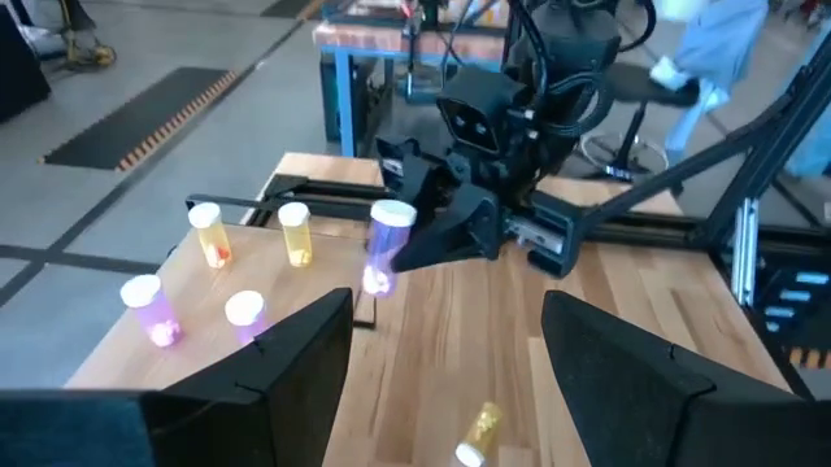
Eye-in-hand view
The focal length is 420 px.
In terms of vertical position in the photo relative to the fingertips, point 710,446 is further down.
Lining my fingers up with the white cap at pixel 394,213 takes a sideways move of 0.025 metres left.
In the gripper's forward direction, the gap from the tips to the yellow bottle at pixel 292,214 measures 0.268 metres.
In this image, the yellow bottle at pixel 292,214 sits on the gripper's left.
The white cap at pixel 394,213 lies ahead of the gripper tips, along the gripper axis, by 0.138 metres.
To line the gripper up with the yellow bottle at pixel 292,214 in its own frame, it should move 0.125 metres left and 0.055 metres down.
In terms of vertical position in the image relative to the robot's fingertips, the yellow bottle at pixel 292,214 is further up.
